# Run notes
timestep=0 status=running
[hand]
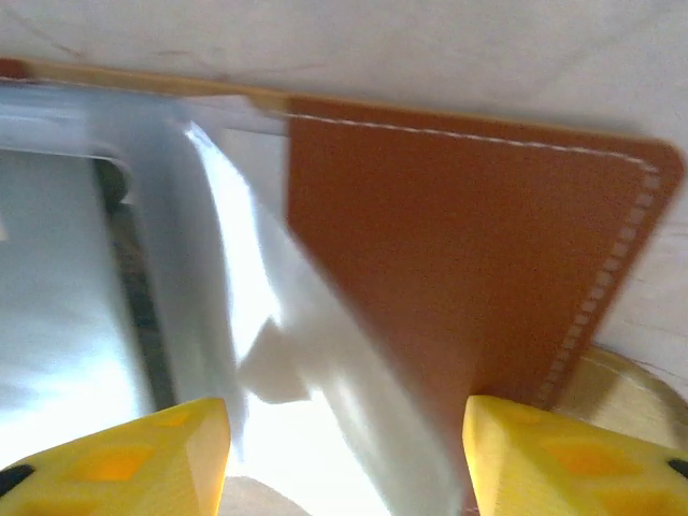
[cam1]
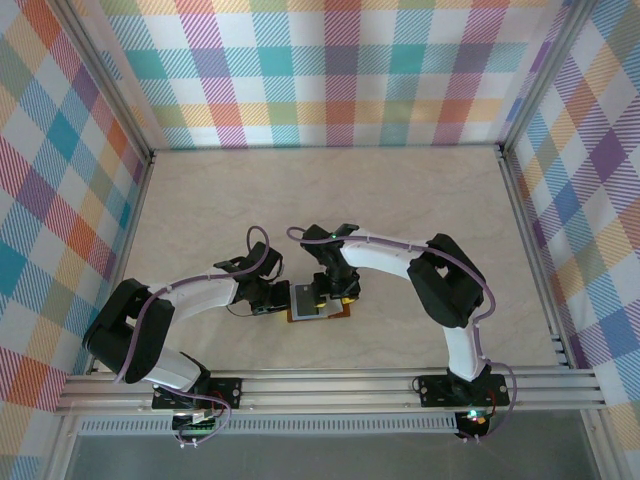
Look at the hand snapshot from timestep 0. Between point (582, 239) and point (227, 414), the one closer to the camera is point (582, 239).
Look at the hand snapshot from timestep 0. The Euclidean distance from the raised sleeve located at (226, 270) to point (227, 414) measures 3.4 cm.
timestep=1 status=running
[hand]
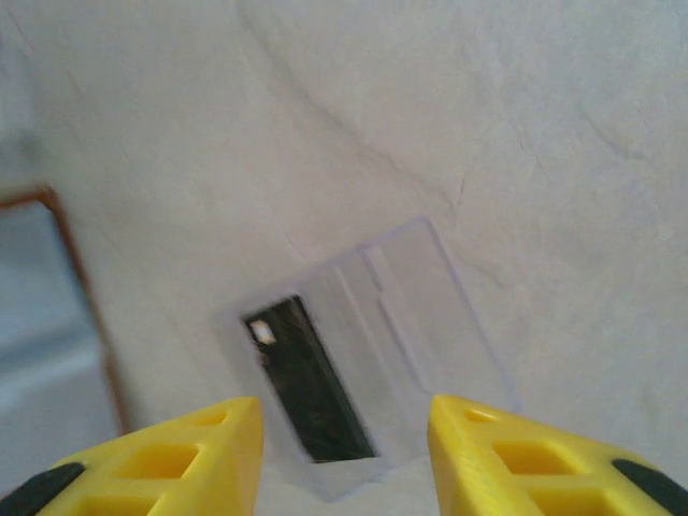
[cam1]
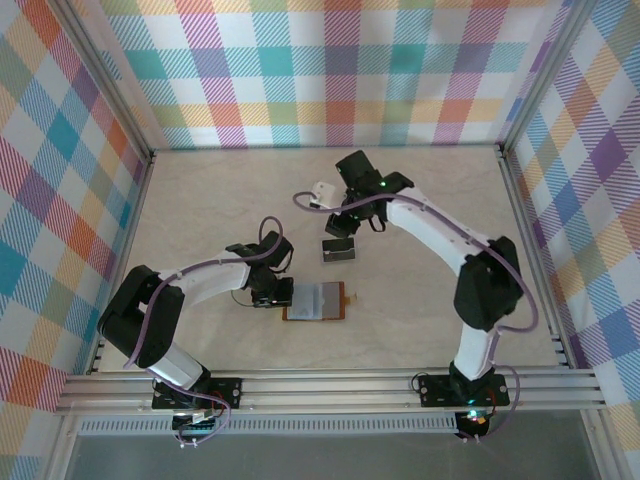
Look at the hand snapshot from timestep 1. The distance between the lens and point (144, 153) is 23.8 cm.
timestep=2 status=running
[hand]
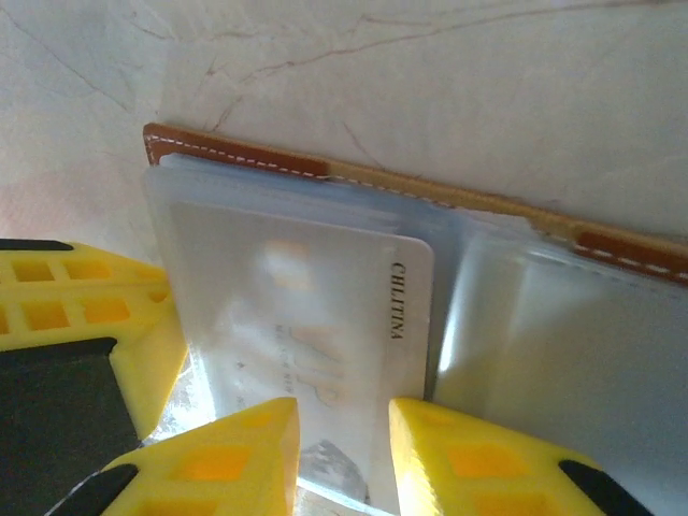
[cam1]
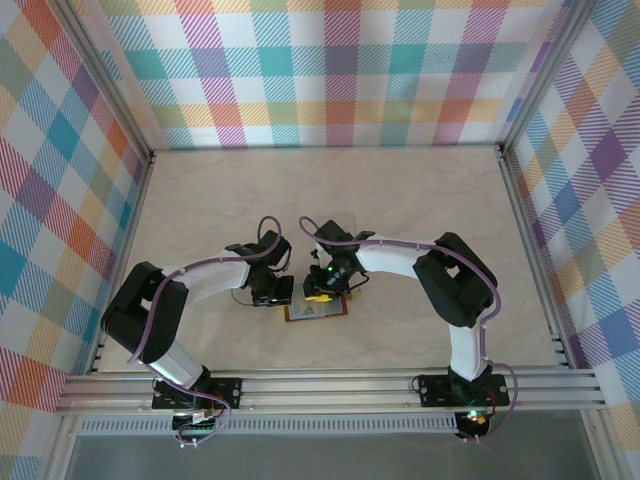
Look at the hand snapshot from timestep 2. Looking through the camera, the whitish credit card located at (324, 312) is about 8.7 cm away.
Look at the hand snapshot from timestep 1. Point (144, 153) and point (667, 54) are 36.1 cm apart.
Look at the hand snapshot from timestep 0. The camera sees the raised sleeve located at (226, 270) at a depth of 8.1 cm.
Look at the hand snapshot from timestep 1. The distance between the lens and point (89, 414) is 22.3 cm.
